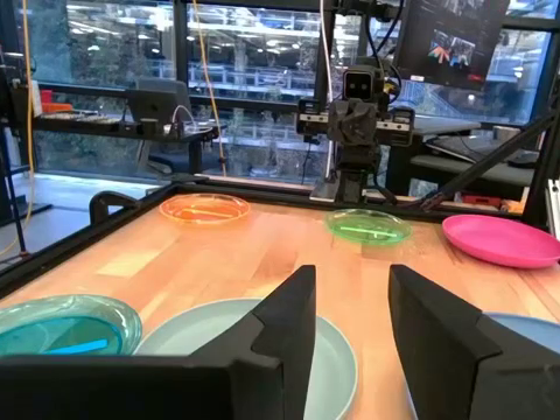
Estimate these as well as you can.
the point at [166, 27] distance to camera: 3.4m
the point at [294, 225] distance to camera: 0.7m
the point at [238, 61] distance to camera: 3.4m
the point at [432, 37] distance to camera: 1.0m
